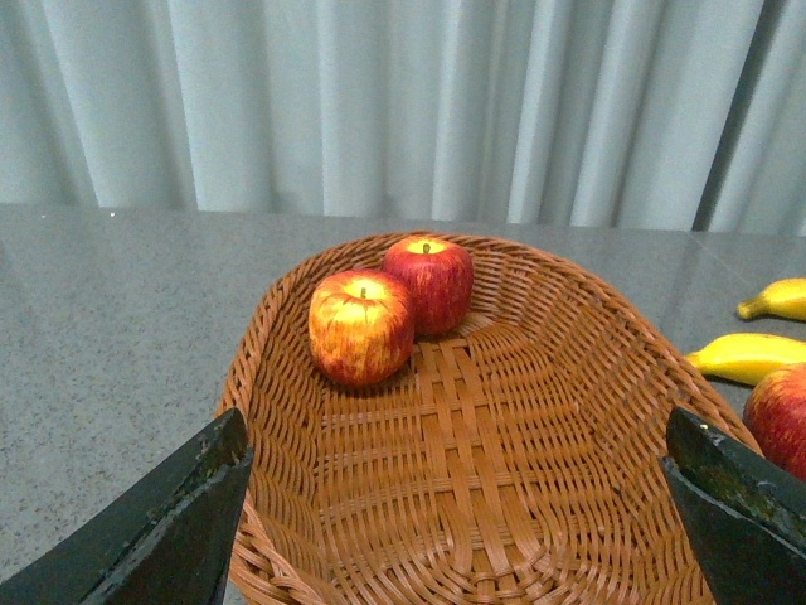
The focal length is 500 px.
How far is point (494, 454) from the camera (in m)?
0.282
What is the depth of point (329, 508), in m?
0.247
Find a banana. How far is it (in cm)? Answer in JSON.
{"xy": [743, 358], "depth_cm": 35.3}
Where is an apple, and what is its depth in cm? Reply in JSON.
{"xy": [435, 267], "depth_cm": 34.1}
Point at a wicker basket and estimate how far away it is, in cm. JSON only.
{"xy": [494, 475], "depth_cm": 26.8}
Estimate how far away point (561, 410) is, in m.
0.319
